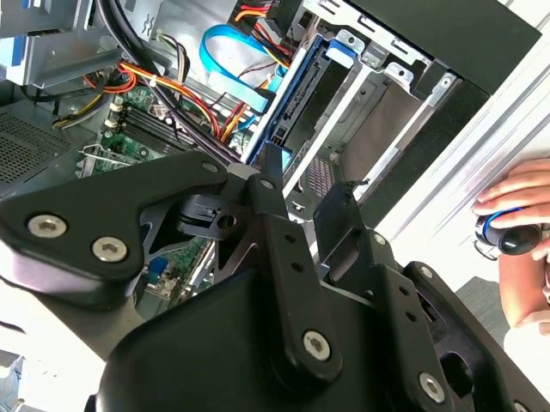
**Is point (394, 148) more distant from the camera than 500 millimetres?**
No.

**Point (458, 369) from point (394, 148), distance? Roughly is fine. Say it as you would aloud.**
One hundred forty-seven millimetres.

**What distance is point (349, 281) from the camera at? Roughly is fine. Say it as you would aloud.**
One hundred seventeen millimetres.

